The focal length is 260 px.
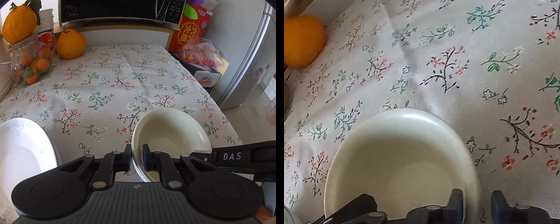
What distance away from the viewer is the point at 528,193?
0.519 ft

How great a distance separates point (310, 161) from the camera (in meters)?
0.323

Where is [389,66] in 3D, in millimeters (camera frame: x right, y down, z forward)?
(-39, -53, 306)

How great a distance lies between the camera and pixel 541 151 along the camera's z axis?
166mm

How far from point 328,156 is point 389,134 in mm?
166

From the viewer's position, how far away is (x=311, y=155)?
0.328m

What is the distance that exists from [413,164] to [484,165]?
0.173 feet

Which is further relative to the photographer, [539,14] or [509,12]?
[509,12]

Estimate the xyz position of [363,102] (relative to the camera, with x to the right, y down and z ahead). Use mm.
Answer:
(-69, -11, 304)

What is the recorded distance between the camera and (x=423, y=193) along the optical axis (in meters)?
0.172

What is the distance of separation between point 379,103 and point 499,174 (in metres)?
0.159

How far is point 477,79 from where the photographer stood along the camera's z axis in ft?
0.746

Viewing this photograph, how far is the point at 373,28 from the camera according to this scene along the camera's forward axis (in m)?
0.380

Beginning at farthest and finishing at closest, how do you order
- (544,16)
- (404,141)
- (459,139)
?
(544,16)
(404,141)
(459,139)

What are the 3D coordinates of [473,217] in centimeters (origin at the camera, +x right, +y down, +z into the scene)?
(2.4, 5.2, 12.0)

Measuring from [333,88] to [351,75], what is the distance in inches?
1.54

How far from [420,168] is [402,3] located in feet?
0.927

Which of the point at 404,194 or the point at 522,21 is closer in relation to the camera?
the point at 404,194

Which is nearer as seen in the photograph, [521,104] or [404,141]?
[404,141]

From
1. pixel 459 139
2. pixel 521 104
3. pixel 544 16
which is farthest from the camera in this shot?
pixel 544 16

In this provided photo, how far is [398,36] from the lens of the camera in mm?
325

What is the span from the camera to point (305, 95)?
403 millimetres

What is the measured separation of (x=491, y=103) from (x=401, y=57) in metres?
0.135
